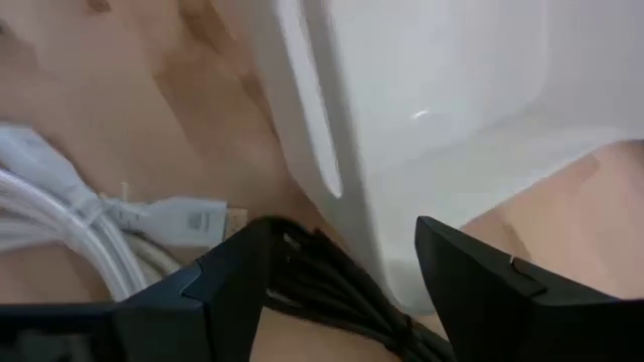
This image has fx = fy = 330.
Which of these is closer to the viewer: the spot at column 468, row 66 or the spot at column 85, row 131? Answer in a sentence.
The spot at column 85, row 131 is closer.

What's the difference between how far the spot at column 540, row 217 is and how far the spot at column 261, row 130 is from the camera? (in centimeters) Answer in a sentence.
My estimate is 3.4 centimeters.

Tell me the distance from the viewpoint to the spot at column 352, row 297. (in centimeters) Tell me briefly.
Depth: 14.6 centimeters.

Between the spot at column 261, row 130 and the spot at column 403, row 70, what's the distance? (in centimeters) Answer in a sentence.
I get 8.5 centimeters.

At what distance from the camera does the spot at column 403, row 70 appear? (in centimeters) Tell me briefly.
18.0 centimeters, roughly.

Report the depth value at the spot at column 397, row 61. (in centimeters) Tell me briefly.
Close to 17.9 centimeters.

